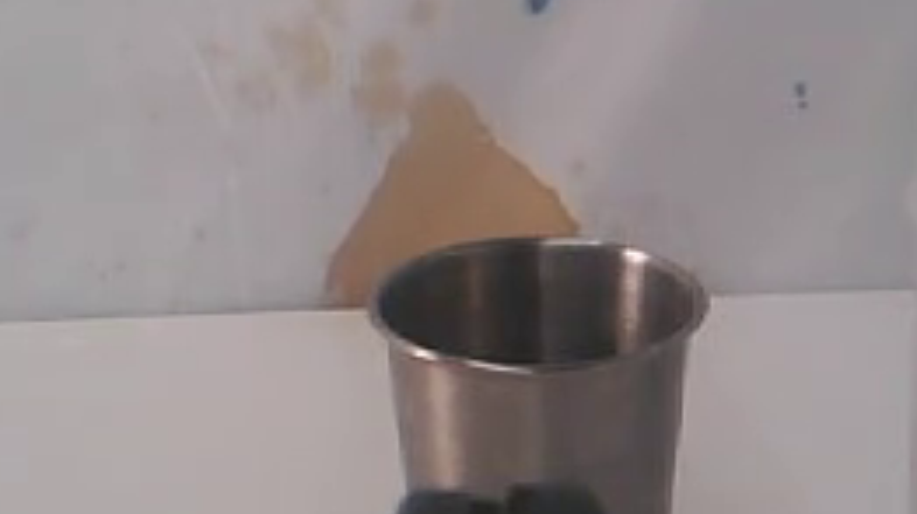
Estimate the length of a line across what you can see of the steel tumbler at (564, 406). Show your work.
Actual span ≈ 7.3 cm
Edges: (395, 379), (682, 425)
Apparent span = √((682 − 395)² + (425 − 379)²) = 291 px
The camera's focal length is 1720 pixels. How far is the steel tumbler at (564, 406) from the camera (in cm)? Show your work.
Distance from the camera = focal length × actual span / apparent span = 1720 × 7.3 / 291 = 43.1 cm
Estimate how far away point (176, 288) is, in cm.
74.2
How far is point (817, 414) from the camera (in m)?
0.64
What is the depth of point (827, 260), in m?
0.75
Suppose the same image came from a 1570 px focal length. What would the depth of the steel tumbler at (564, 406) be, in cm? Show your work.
Distance from the camera = focal length × actual span / apparent span = 1570 × 7.3 / 291 = 39.4 cm
